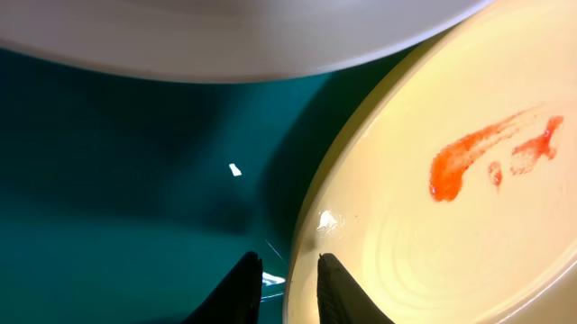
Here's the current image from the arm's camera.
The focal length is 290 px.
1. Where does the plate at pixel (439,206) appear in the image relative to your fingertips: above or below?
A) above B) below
A) above
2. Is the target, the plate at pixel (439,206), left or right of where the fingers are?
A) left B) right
B) right
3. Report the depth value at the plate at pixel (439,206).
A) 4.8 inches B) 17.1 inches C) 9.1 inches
A) 4.8 inches
